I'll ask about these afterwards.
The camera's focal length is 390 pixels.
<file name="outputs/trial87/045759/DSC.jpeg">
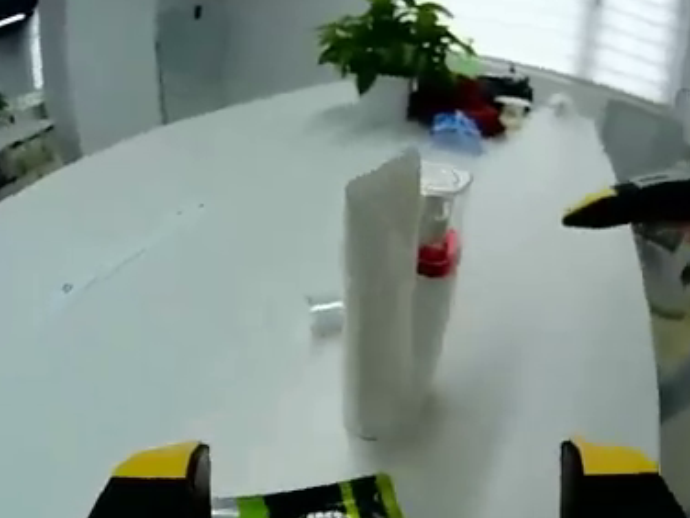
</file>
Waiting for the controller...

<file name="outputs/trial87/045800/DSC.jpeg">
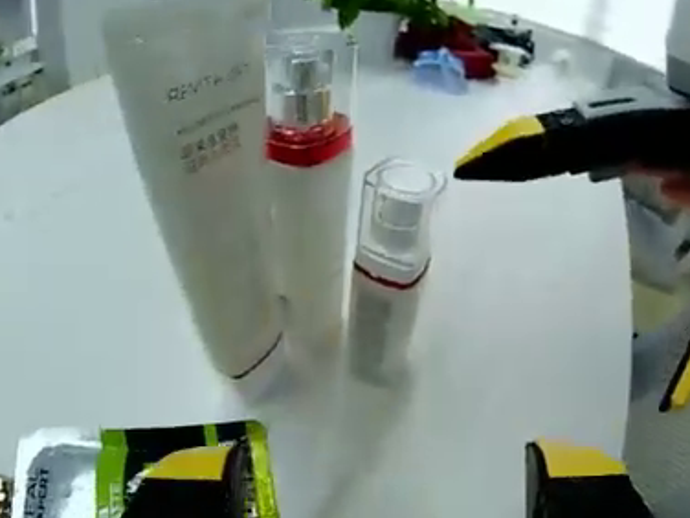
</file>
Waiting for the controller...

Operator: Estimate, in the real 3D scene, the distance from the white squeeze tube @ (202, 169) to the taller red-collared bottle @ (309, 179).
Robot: 2.0 inches.
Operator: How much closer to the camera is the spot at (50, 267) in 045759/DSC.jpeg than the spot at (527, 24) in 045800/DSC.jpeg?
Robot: 48.7 inches.
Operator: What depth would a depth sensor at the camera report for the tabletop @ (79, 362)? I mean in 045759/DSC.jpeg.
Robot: 11.1 inches.
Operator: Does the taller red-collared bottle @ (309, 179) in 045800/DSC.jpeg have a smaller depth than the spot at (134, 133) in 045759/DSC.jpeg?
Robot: Yes.
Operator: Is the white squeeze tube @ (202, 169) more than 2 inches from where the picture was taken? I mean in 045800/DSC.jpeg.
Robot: Yes.
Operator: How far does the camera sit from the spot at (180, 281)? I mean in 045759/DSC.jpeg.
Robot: 15.1 inches.
